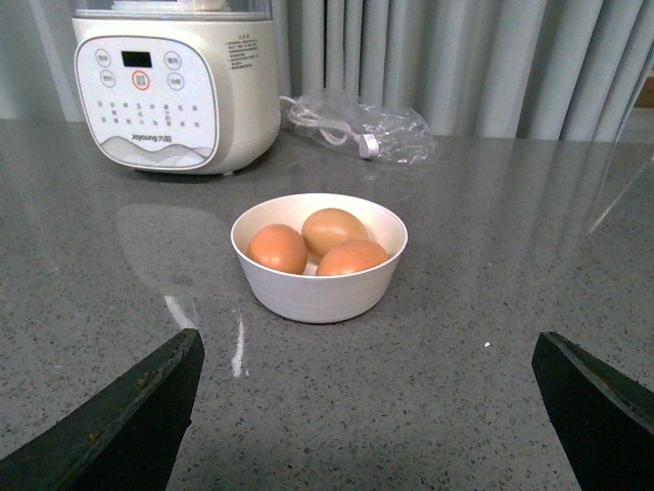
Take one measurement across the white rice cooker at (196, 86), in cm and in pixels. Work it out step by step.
Actual size ≈ 21.6 cm
Edges: (78, 86), (276, 86)
Size in pixels = 276 - 78 = 198 px
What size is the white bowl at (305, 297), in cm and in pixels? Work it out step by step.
Actual size ≈ 9.7 cm
Edges: (239, 258), (399, 258)
Size in pixels = 399 - 239 = 160 px
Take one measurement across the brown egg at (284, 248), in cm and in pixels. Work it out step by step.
Actual size ≈ 3.9 cm
Edges: (252, 238), (307, 256)
Size in pixels = √((307 - 252)² + (256 - 238)²) = 58 px
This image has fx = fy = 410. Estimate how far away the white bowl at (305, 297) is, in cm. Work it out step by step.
Depth = focal length · actual size / size in pixels = 410 · 9.7 / 160 = 24.9 cm
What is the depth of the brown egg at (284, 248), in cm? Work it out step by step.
Depth = focal length · actual size / size in pixels = 410 · 3.9 / 58 = 27.6 cm
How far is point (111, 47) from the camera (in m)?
0.394
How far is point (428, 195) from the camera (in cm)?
45.8
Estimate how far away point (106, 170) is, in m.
0.517
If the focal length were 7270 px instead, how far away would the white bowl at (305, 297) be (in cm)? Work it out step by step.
Depth = focal length · actual size / size in pixels = 7270 · 9.7 / 160 = 440.7 cm
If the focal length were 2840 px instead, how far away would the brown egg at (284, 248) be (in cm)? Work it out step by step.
Depth = focal length · actual size / size in pixels = 2840 · 3.9 / 58 = 191.0 cm
